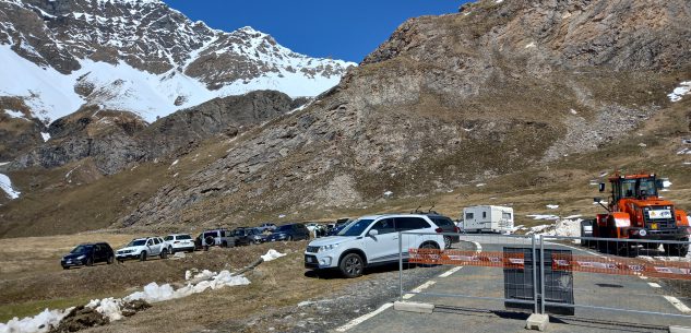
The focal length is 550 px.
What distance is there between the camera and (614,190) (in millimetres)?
23969

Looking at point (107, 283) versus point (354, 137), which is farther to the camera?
point (354, 137)

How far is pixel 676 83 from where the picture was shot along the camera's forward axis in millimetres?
79312

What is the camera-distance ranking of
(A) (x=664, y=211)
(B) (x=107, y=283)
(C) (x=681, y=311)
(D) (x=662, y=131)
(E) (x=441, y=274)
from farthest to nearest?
(D) (x=662, y=131) → (B) (x=107, y=283) → (A) (x=664, y=211) → (E) (x=441, y=274) → (C) (x=681, y=311)

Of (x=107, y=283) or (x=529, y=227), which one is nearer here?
(x=107, y=283)

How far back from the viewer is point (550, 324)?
9422mm

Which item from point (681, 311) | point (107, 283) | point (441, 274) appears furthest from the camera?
point (107, 283)

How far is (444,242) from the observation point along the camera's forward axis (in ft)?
54.5

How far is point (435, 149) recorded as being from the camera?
246ft

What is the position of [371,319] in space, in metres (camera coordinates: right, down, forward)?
(0.48, 2.80, 10.13)

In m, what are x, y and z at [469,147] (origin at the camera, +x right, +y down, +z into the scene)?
(16.76, -2.50, 74.50)

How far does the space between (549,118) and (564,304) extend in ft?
238

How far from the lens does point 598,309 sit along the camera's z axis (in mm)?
9297

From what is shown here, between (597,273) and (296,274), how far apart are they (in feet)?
36.2

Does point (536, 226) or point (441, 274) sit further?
point (536, 226)

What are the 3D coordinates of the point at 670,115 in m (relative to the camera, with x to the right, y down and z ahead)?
(42.97, -6.78, 73.06)

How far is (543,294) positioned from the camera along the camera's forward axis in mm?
9547

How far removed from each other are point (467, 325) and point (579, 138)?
70.3 m

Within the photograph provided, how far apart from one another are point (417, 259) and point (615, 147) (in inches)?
2570

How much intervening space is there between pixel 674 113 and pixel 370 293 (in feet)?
244

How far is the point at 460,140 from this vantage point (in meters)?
75.4

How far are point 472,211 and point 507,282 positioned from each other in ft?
106

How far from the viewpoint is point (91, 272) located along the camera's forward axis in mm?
25562
